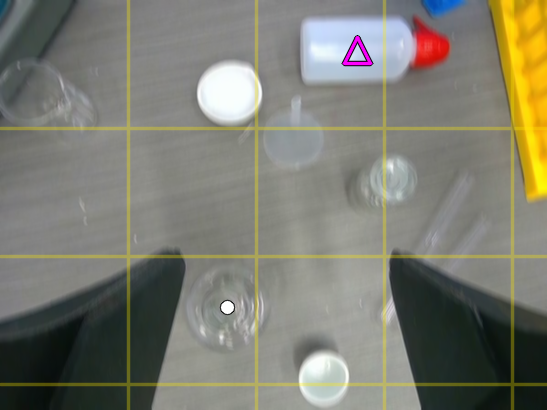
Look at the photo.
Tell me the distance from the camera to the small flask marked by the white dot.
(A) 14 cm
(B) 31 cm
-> (B) 31 cm
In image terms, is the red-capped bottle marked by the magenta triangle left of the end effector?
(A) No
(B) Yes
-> (A) No
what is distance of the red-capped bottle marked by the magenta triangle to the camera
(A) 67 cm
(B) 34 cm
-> (B) 34 cm
